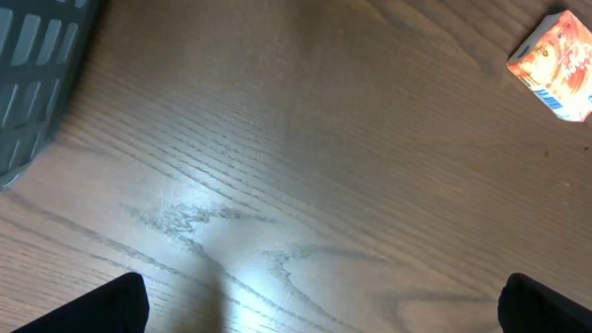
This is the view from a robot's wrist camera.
Say how the jaws should travel, in their own frame, to arrive at the orange box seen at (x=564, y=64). Reply in plain English. Answer: It's 18.3 cm to the right, 1.7 cm up and 21.2 cm forward.
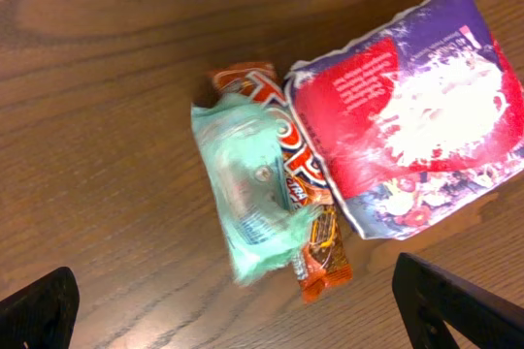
Say how the jaws should travel, in their own frame, to arrive at the pale green packet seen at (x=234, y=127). Reply in plain English. Answer: It's 0.4 cm to the right, 1.8 cm up and 11.0 cm forward.
